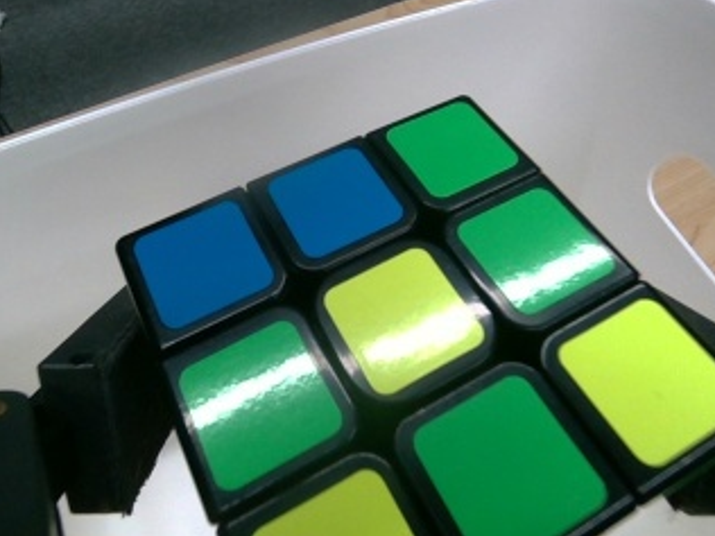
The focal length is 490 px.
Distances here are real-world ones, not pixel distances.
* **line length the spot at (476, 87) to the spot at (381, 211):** 12 cm
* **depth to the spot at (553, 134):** 20 cm
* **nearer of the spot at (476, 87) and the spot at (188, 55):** The spot at (476, 87)
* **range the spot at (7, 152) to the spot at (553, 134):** 18 cm
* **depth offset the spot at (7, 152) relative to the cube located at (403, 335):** 5 cm
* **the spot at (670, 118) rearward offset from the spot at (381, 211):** 10 cm
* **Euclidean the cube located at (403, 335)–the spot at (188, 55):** 136 cm
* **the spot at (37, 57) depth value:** 119 cm
